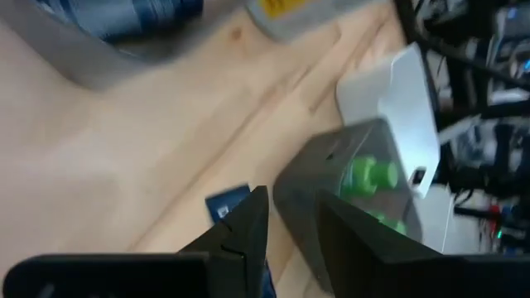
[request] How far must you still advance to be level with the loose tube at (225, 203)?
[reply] 10.8 cm.
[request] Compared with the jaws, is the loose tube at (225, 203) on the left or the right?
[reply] Left.
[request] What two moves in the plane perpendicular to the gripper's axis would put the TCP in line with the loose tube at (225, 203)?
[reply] 4.7 cm left and 6.7 cm down.
